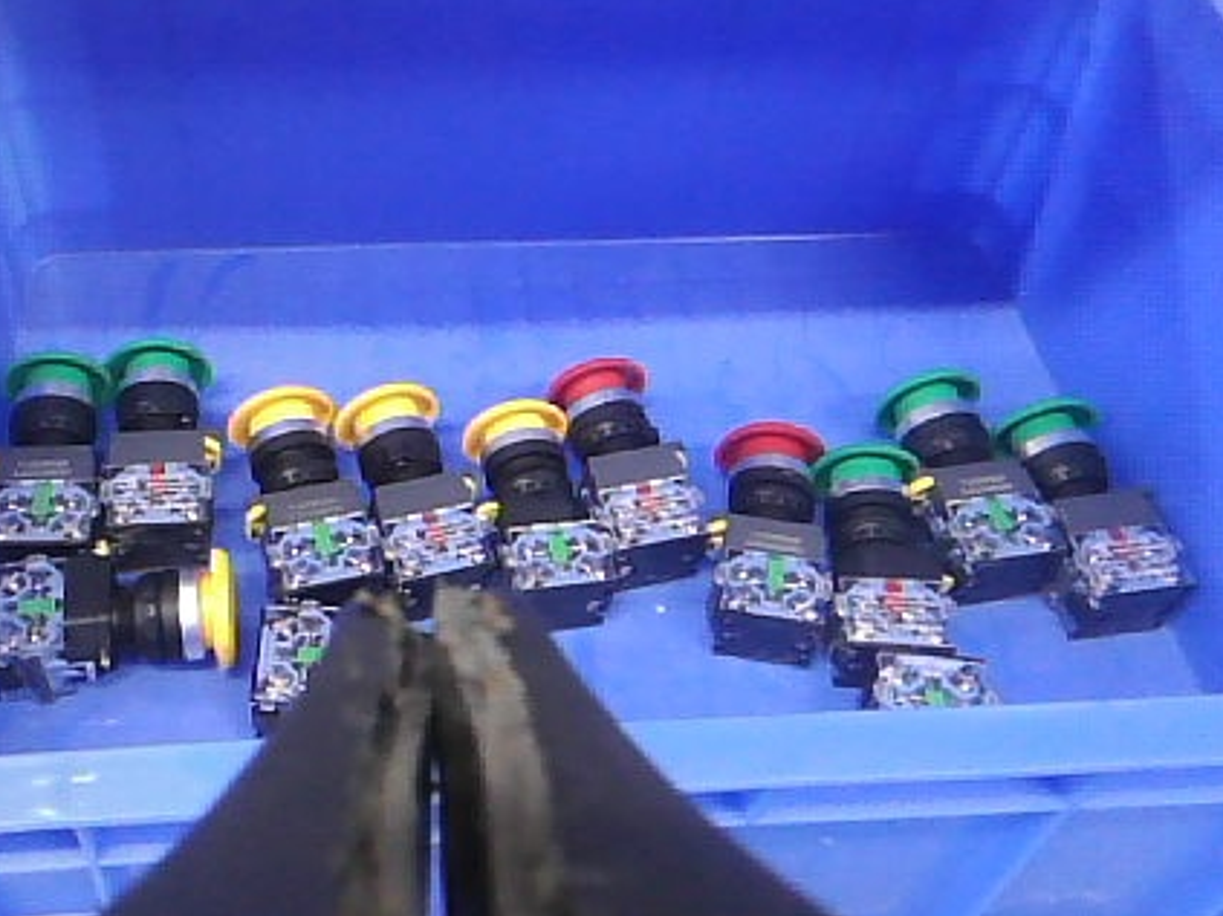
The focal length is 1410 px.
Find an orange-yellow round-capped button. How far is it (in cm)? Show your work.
Pixel: (287, 403)
Edge pixels: (229, 423), (331, 401)
Apparent span = √((331 − 229)² + (423 − 401)²) = 104 px
True span ≈ 3.6 cm
Depth = focal length × true span ÷ apparent span = 1410 × 3.6 ÷ 104 = 48.8 cm
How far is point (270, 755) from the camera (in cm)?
9.1
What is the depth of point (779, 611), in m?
0.445
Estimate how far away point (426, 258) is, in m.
0.580
